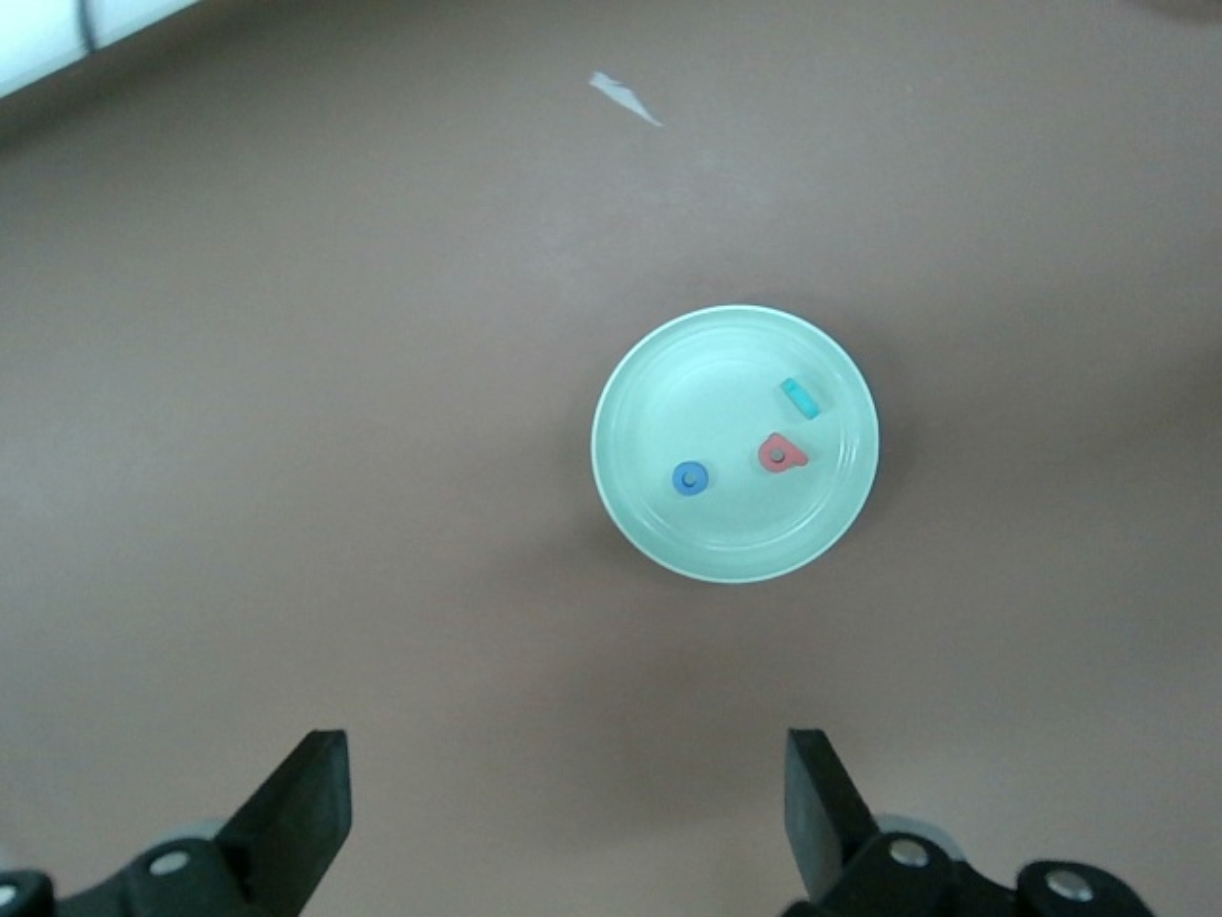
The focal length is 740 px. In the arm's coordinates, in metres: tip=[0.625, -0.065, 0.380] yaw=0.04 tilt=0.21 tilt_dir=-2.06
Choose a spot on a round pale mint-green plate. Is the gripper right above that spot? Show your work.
Round pale mint-green plate: pixel (694, 392)
Going straight down, the gripper lands at: (659, 409)
Offset right in the image: about 0.025 m
Offset up in the image: about 0.012 m
Image right, in the arm's axes = (cos(yaw), sin(yaw)) = (cos(0.04), sin(0.04)) = (0.999, 0.040)
Image up, in the arm's axes = (-sin(yaw), cos(yaw)) = (-0.040, 0.999)
Move = offset right * image right + offset up * image up = 0.025 * (0.999, 0.040) + 0.012 * (-0.040, 0.999) = (0.024, 0.013) m
New position = tip + move = (0.625, -0.065) + (0.024, 0.013) = (0.649, -0.052) m
Length of the move = sqrt(0.024^2 + 0.013^2) = 0.027 m
Lined up (within 0.02 m)? 0.027 >= 0.02, so no
